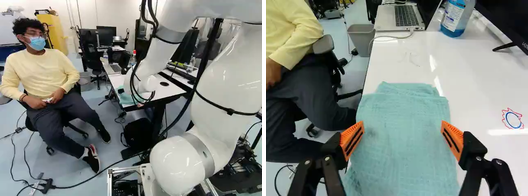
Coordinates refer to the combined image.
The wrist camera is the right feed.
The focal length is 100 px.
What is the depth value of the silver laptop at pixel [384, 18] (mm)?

466 mm

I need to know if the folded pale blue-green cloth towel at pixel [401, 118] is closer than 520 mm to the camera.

yes

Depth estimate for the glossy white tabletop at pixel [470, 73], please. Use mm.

288 mm

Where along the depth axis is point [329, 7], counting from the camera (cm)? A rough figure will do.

230 cm

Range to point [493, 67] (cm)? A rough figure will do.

30 cm

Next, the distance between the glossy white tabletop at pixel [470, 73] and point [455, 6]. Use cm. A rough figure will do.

25 cm

